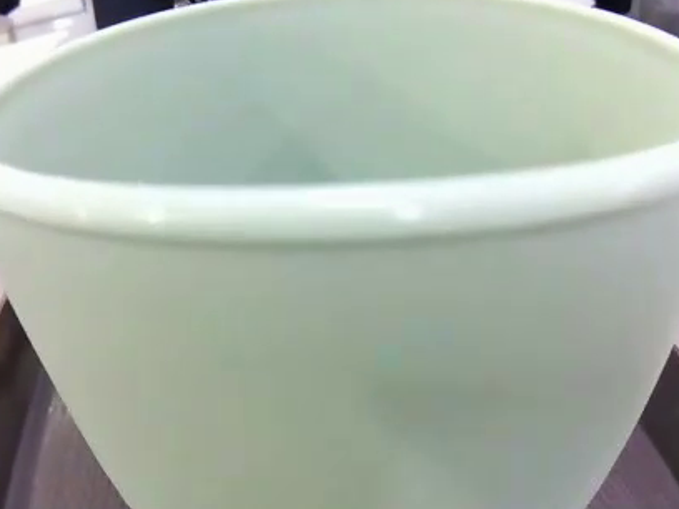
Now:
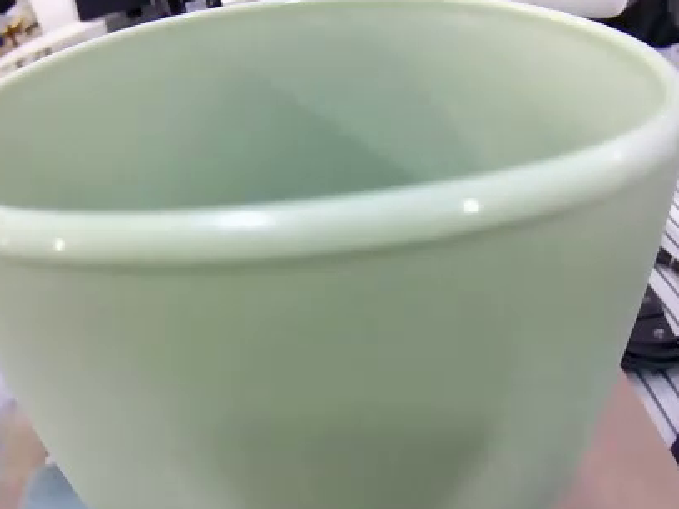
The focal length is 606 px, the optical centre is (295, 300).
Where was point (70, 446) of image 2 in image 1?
on the gripper
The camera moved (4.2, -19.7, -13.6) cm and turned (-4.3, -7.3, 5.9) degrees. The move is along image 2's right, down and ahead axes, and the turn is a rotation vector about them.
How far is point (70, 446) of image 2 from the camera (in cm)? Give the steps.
In image 1: it moves with the camera, so can't triangulate
Depth by eye ≈ 6.3 cm
